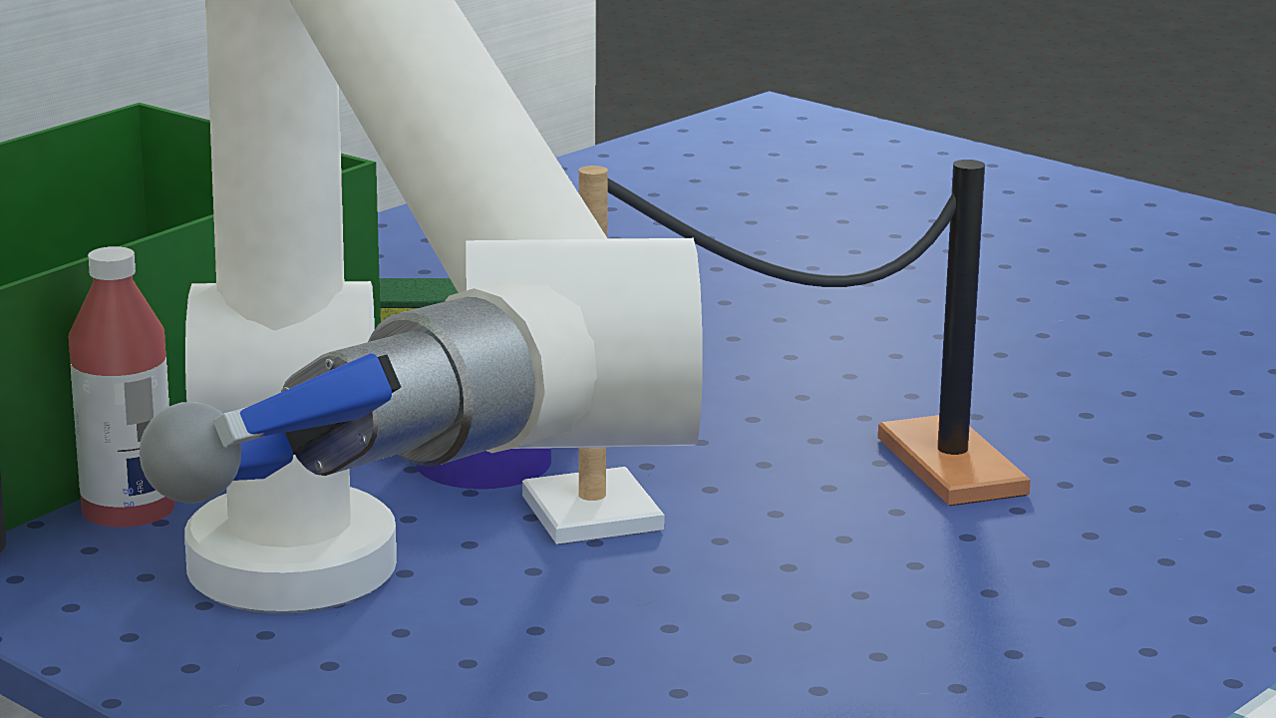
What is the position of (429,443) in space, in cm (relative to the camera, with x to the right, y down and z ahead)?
(-9.7, 3.9, 122.6)

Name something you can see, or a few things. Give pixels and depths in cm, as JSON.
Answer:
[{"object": "ball", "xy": [187, 454], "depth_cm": 110.7}]

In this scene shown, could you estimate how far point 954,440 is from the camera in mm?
1877

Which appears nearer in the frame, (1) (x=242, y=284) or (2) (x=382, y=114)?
(2) (x=382, y=114)

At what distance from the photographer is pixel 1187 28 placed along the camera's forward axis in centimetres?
572.0

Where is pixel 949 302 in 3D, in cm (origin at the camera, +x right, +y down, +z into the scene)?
(21.8, -3.9, 184.4)

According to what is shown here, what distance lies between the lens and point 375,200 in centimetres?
201.0

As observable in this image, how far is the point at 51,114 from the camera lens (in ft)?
8.035

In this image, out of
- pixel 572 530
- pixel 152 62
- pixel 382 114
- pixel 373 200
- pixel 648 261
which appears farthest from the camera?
pixel 152 62

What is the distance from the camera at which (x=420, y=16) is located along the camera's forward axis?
1420 mm

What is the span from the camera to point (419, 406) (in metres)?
1.185

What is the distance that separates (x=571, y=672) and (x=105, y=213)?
729 mm

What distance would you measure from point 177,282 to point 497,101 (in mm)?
548

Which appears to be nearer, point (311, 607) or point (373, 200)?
point (311, 607)

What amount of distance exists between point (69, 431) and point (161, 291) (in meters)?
0.119

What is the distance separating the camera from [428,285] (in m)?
2.130

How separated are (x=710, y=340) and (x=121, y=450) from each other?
54.6 cm

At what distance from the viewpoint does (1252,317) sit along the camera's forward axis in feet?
7.186
